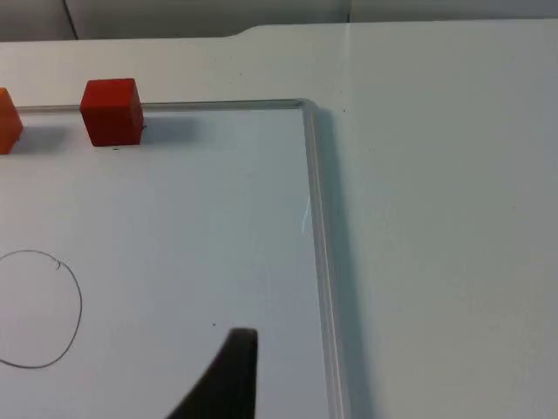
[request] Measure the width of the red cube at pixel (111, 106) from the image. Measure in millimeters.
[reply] I'd say 61 millimeters.
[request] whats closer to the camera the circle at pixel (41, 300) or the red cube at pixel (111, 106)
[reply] The circle is nearer the lens.
